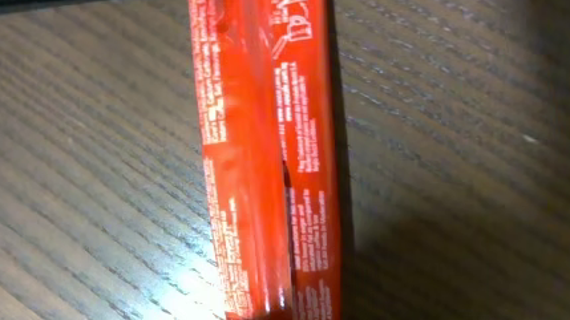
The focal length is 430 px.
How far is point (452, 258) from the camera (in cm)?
9.3
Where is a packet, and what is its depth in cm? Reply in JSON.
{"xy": [258, 11], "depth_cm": 8.4}
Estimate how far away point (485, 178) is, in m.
0.090
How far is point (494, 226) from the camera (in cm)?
9.0
